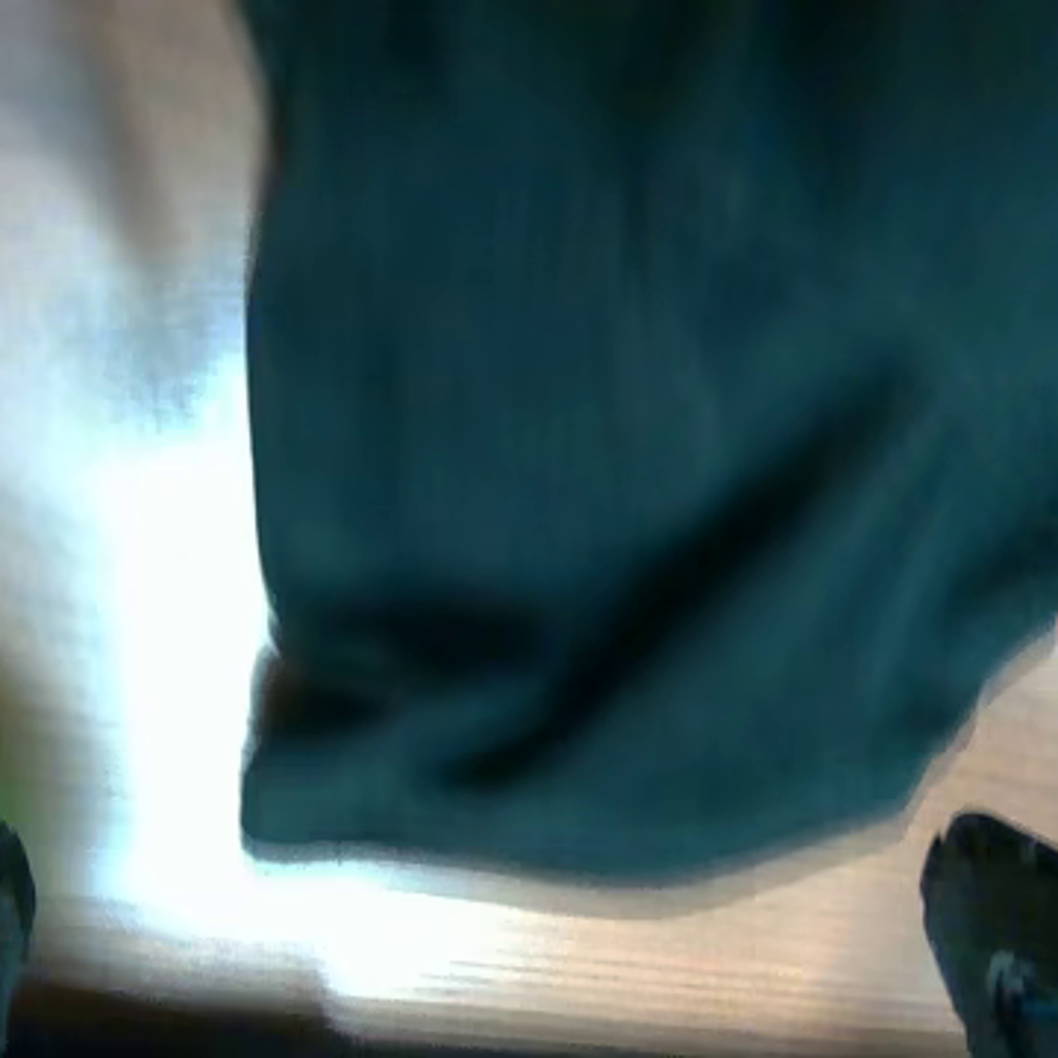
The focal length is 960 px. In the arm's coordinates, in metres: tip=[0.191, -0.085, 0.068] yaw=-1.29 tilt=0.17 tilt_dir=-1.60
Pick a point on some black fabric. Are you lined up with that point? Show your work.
Black fabric: at (803, 312)
Where the gripper would land: (400, 499)
Error right in the picture ~ 0.068 m
Error up in the picture ~ 0.031 m
Picture right, in the arm's axes = (cos(yaw), sin(yaw)) = (cos(-1.29), sin(-1.29)) = (0.277, -0.961)
Picture up, in the arm's axes = (-sin(yaw), cos(yaw)) = (0.961, 0.277)
Move = error right * picture right + error up * picture up = 0.068 * (0.277, -0.961) + 0.031 * (0.961, 0.277) = (0.049, -0.057) m
Target = tip + move = (0.191, -0.085) + (0.049, -0.057) = (0.240, -0.142) m
Length of the move = sqrt(0.049**2 + (-0.057)**2) = 0.075 m
Lined up (within 0.02 m)? 0.075 >= 0.02, so no
